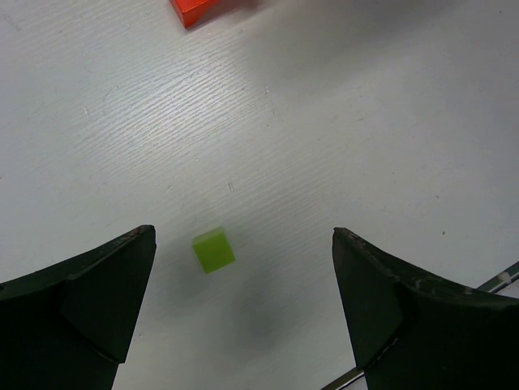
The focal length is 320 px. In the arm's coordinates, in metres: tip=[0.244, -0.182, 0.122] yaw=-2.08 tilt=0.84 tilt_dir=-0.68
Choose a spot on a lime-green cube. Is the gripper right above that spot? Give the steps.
Lime-green cube: at (212, 247)
Where the gripper would land: (223, 210)
Error right in the picture ≈ -0.010 m
Error up in the picture ≈ -0.030 m
Picture right, in the arm's axes = (cos(yaw), sin(yaw)) = (cos(-2.08), sin(-2.08)) = (-0.487, -0.873)
Picture up, in the arm's axes = (-sin(yaw), cos(yaw)) = (0.873, -0.487)
Move = error right * picture right + error up * picture up = -0.010 * (-0.487, -0.873) + (-0.030) * (0.873, -0.487) = (-0.021, 0.023) m
Target = tip + move = (0.244, -0.182) + (-0.021, 0.023) = (0.223, -0.159) m
Length of the move = sqrt((-0.021)^2 + 0.023^2) = 0.031 m
Lined up (within 0.02 m)? 0.031 >= 0.02, so no
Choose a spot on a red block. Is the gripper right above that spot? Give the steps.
Red block: at (191, 16)
Where the gripper would land: (223, 210)
Error right in the picture ≈ -0.023 m
Error up in the picture ≈ 0.144 m
Picture right, in the arm's axes = (cos(yaw), sin(yaw)) = (cos(-2.08), sin(-2.08)) = (-0.487, -0.873)
Picture up, in the arm's axes = (-sin(yaw), cos(yaw)) = (0.873, -0.487)
Move = error right * picture right + error up * picture up = -0.023 * (-0.487, -0.873) + 0.144 * (0.873, -0.487) = (0.137, -0.050) m
Target = tip + move = (0.244, -0.182) + (0.137, -0.050) = (0.381, -0.232) m
Length of the move = sqrt(0.137^2 + (-0.050)^2) = 0.146 m
Lined up (within 0.02 m)? 0.146 >= 0.02, so no
